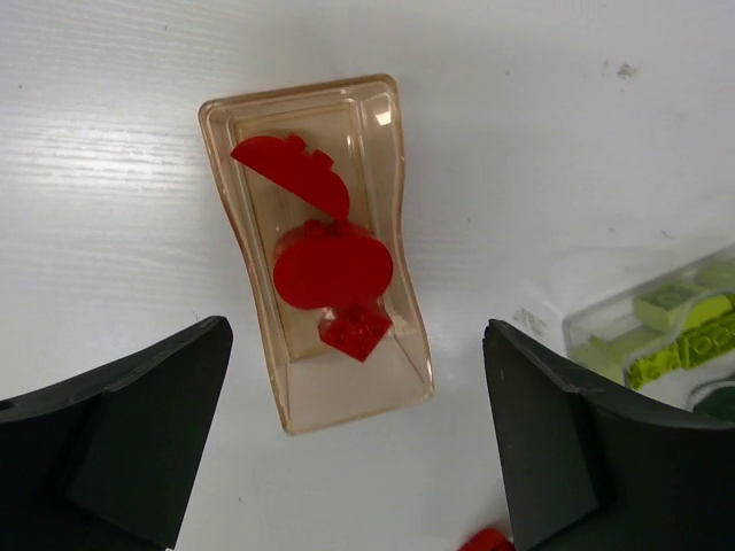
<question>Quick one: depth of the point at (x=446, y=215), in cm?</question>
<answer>27.5 centimetres.</answer>
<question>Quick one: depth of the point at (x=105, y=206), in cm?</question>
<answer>23.3 centimetres.</answer>
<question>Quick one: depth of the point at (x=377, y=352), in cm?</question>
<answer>29.6 centimetres.</answer>
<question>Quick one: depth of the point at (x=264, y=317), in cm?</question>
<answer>27.1 centimetres.</answer>
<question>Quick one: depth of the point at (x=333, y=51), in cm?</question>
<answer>23.2 centimetres.</answer>
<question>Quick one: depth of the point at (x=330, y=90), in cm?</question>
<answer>23.7 centimetres.</answer>
